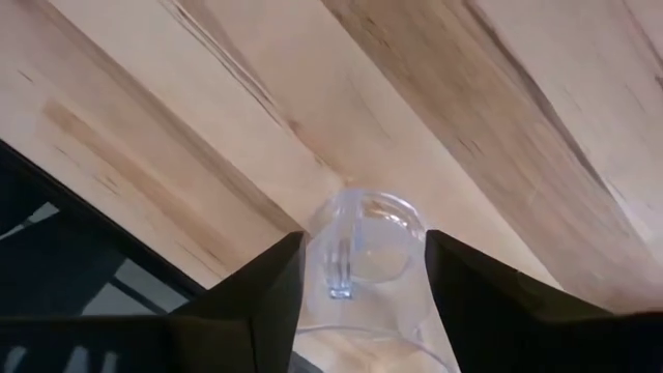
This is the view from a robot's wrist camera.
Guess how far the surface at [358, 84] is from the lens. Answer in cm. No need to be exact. 15 cm
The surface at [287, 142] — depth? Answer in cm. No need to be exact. 17 cm
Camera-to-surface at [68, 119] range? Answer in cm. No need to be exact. 18 cm
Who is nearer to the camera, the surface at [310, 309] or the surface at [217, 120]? The surface at [217, 120]
